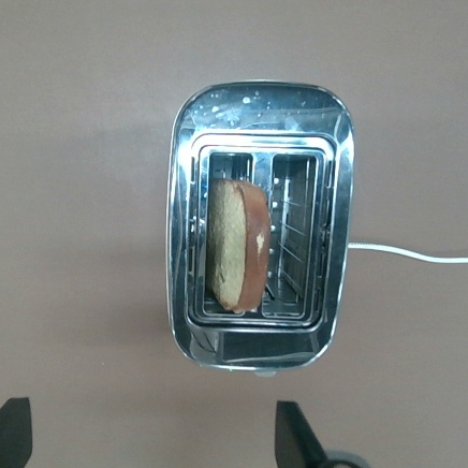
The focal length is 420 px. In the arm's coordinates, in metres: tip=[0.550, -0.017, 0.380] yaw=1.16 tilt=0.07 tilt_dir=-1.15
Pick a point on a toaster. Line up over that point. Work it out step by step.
Toaster: at (279, 136)
Going straight down, the gripper lands at: (181, 289)
Gap right in the picture ≈ 0.081 m
Gap up in the picture ≈ 0.127 m
Picture right, in the arm's axes = (cos(yaw), sin(yaw)) = (cos(1.16), sin(1.16)) = (0.399, 0.917)
Picture up, in the arm's axes = (-sin(yaw), cos(yaw)) = (-0.917, 0.399)
Move = gap right × picture right + gap up × picture up = 0.081 × (0.399, 0.917) + 0.127 × (-0.917, 0.399) = (-0.084, 0.125) m
New position = tip + move = (0.550, -0.017) + (-0.084, 0.125) = (0.466, 0.108) m
Length of the move = √((-0.084)² + 0.125²) = 0.151 m
Lined up to begin with (within 0.02 m)? 0.151 ≥ 0.02, so no
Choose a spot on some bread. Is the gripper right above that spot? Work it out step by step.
Bread: at (238, 220)
Going straight down, the gripper lands at: (181, 289)
Gap right in the picture ≈ 0.046 m
Gap up in the picture ≈ 0.062 m
Picture right, in the arm's axes = (cos(yaw), sin(yaw)) = (cos(1.16), sin(1.16)) = (0.399, 0.917)
Picture up, in the arm's axes = (-sin(yaw), cos(yaw)) = (-0.917, 0.399)
Move = gap right × picture right + gap up × picture up = 0.046 × (0.399, 0.917) + 0.062 × (-0.917, 0.399) = (-0.038, 0.067) m
New position = tip + move = (0.550, -0.017) + (-0.038, 0.067) = (0.512, 0.050) m
Length of the move = √((-0.038)² + 0.067²) = 0.077 m
Lined up (within 0.02 m)? 0.077 ≥ 0.02, so no
